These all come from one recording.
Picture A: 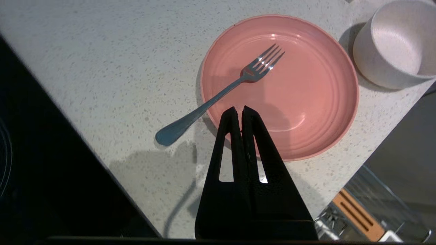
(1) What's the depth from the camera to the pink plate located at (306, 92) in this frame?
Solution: About 0.285 m
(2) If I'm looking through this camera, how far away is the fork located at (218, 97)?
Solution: About 0.273 m
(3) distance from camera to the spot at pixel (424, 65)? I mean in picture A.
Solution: About 0.286 m
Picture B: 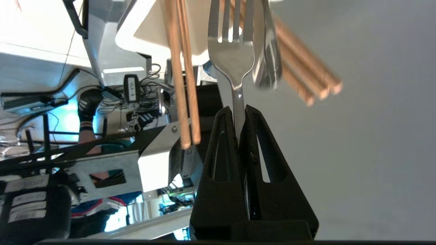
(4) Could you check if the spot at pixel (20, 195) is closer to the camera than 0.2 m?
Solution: No
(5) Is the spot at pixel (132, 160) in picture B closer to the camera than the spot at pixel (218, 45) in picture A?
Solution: No
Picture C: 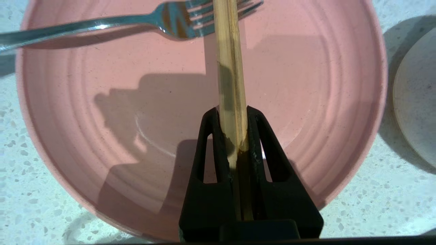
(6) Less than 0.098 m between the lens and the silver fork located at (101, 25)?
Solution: No
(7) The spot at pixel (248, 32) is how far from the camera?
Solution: About 0.151 m
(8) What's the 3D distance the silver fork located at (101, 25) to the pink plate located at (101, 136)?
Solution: About 0.069 m
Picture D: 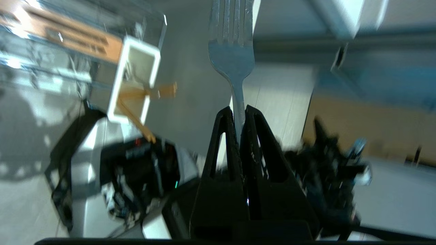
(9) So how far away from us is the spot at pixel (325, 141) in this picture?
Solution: About 0.663 m
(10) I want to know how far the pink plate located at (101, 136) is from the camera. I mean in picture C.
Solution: About 0.139 m
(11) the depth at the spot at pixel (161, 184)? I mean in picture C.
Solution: About 0.139 m
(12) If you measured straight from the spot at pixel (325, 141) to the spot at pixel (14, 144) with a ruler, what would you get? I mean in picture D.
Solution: About 1.035 m
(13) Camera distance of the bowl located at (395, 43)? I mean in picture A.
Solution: About 0.302 m
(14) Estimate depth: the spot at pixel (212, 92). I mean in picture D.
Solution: About 0.365 m
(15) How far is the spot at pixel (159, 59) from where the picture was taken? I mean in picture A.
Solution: About 0.305 m
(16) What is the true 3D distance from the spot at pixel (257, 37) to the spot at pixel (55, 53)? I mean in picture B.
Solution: About 1.105 m
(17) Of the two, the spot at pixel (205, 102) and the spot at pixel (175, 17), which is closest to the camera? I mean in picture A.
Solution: The spot at pixel (205, 102)
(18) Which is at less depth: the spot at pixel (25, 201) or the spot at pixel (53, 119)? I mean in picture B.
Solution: The spot at pixel (25, 201)
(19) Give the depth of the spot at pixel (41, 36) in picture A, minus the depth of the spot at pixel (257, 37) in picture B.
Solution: 0.179 m
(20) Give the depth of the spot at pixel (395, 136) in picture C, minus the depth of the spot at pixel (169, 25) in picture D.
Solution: -0.310 m
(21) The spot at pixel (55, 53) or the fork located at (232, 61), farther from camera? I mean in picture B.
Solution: The spot at pixel (55, 53)
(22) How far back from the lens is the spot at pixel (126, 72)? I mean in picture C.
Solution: About 0.145 m
